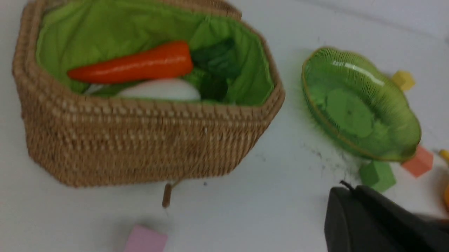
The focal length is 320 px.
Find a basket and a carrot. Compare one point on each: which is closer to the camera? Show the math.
Basket: at (105, 141), depth ≈ 29.0 cm
Carrot: at (164, 62), depth ≈ 39.6 cm
Comparison: 29.0 < 39.6
Closer: basket
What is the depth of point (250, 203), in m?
0.41
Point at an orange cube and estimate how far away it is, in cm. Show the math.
Position in the image: (418, 165)
Edges: (410, 173), (429, 152)
Apparent size = sqrt((429 - 410)^2 + (173 - 152)^2) = 28 px
Real size ≈ 4.8 cm
Depth = focal length * real size / apparent size = 320 * 4.8 / 28 = 54.9 cm
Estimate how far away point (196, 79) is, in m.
0.44
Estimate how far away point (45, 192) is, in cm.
33.1
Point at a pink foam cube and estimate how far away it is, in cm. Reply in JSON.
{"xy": [147, 240], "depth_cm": 30.6}
